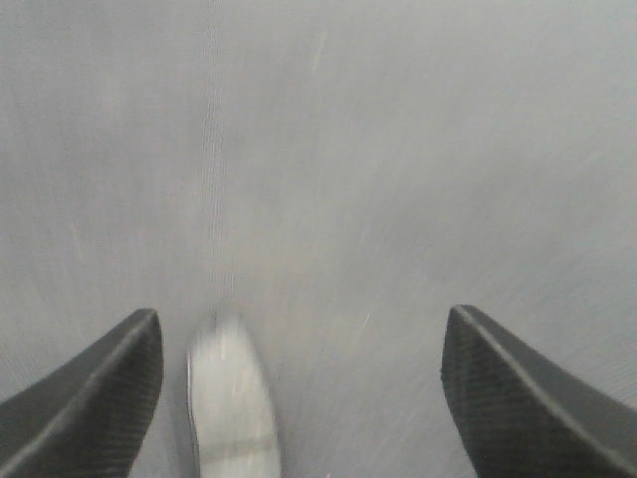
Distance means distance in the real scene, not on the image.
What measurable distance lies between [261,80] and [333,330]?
160mm

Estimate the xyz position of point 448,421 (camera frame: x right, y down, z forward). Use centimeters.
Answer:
(7.1, 10.2, 24.8)

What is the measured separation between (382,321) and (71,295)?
0.155 m

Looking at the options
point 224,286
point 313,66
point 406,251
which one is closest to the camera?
point 224,286

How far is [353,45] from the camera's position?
0.337m

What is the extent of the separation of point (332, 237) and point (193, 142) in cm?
9.6

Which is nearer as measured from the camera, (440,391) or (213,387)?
(213,387)

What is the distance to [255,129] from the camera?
292 mm

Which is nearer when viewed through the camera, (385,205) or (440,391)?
(440,391)

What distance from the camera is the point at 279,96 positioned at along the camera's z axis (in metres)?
0.306

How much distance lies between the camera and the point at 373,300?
0.867 feet

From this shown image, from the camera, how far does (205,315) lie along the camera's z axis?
0.242 m

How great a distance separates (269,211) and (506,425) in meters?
0.195

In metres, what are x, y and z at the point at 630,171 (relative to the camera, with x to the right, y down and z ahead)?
(0.224, -0.032, 0.344)

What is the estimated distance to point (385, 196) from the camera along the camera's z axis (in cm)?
29.3

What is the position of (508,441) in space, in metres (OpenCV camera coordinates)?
(0.036, 0.040, 0.089)

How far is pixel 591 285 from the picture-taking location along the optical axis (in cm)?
29.8

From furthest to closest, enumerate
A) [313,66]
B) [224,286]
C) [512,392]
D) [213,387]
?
1. [313,66]
2. [224,286]
3. [213,387]
4. [512,392]

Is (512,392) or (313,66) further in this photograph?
(313,66)

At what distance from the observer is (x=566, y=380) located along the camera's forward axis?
0.291 ft

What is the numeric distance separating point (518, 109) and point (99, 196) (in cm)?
27.8

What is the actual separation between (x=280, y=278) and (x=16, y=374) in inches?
4.94

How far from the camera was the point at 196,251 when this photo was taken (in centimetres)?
25.4
